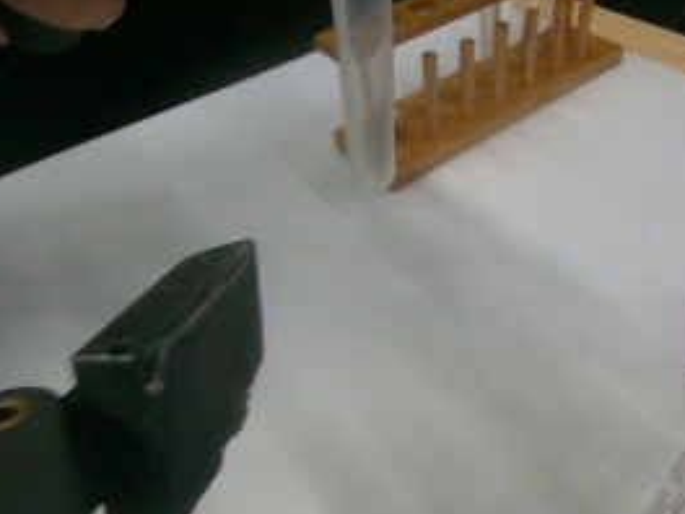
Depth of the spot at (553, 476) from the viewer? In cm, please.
22.2

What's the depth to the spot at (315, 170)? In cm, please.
39.5

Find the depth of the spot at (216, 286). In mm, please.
82

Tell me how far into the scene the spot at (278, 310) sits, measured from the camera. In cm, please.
31.1

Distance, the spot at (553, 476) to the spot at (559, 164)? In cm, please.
20.9

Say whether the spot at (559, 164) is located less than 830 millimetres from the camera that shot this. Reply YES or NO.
YES

